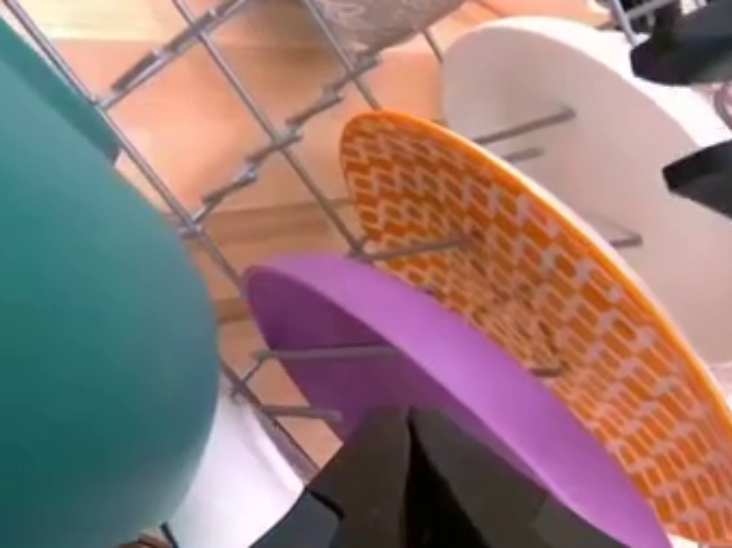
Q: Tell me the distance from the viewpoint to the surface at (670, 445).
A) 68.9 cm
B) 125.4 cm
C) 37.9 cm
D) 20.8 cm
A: D
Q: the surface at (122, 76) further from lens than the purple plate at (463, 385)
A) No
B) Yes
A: B
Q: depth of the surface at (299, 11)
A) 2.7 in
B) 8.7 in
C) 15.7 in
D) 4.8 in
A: C
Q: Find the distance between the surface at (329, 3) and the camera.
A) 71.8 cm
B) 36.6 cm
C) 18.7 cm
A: B
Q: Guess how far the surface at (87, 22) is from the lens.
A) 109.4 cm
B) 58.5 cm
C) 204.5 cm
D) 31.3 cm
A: D
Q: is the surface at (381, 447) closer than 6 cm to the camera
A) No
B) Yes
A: A
